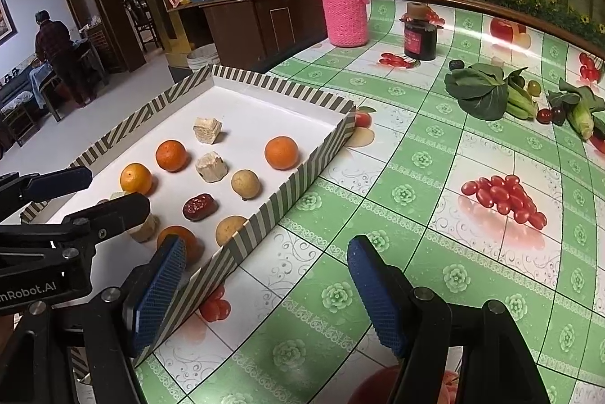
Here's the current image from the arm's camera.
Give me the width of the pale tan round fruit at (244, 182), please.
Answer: 0.026 meters.
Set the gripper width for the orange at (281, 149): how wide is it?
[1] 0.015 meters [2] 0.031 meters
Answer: 2
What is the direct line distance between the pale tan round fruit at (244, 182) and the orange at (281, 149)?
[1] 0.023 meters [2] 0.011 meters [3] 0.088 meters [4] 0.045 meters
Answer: 4
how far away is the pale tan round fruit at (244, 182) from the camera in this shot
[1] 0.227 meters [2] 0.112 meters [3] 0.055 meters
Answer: 1
